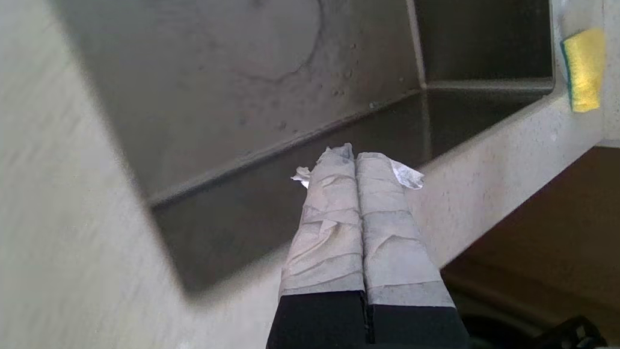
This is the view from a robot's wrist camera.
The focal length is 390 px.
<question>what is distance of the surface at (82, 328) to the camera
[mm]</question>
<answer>Approx. 206 millimetres</answer>
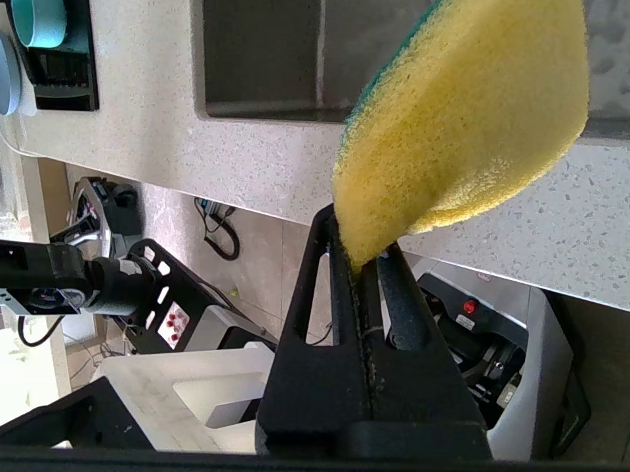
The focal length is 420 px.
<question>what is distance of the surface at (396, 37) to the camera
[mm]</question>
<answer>Approx. 568 millimetres</answer>
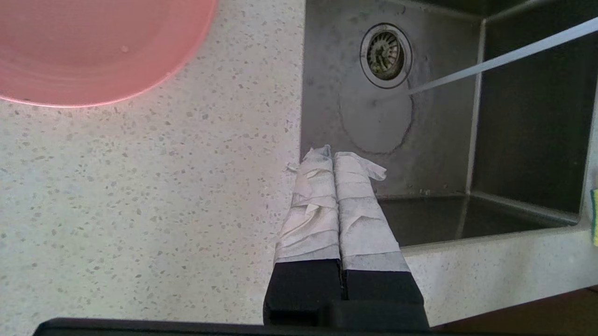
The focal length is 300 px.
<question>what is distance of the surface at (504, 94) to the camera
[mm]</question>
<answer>Approx. 602 millimetres</answer>
